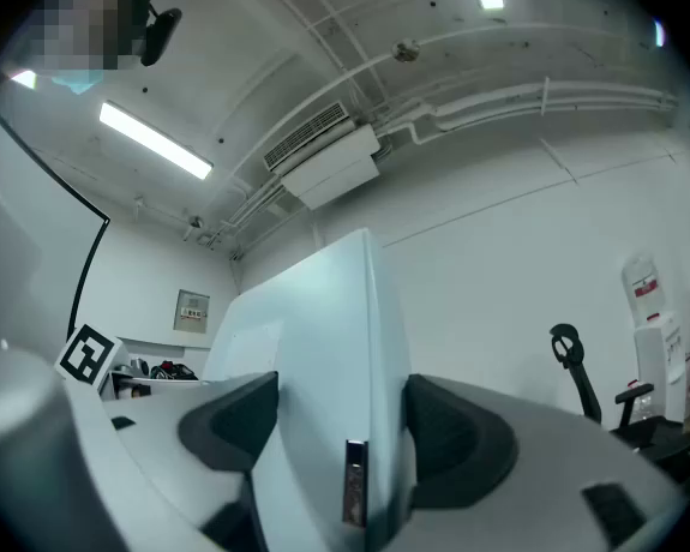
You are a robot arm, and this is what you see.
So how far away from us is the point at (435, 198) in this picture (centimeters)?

~152.4 cm

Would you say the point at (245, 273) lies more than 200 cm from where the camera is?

Yes

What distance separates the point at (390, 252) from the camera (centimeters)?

~158.7 cm

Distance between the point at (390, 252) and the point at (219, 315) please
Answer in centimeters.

~250.6 cm

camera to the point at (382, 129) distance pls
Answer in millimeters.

~1336 mm

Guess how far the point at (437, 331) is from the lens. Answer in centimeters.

~119.0 cm

